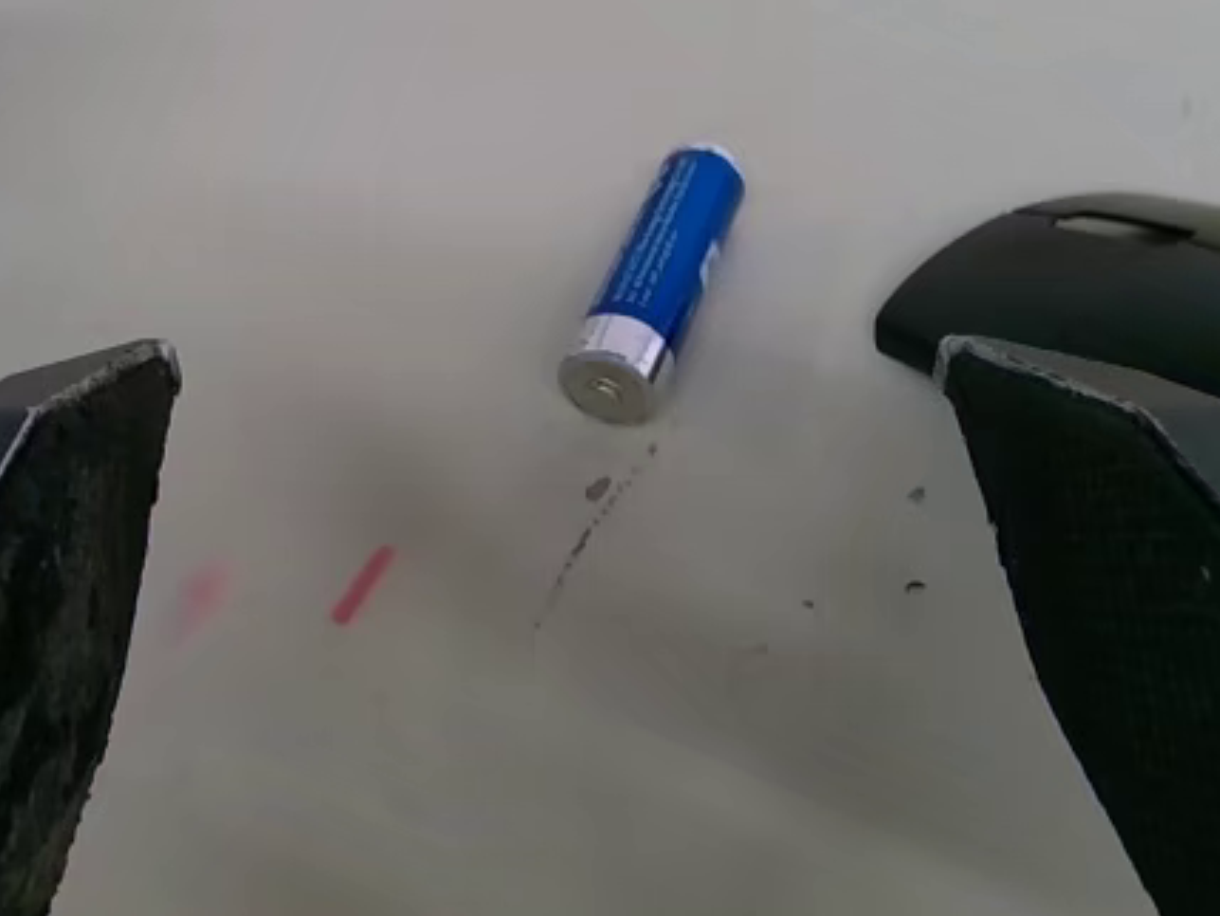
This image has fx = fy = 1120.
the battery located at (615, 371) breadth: 0.013 m.
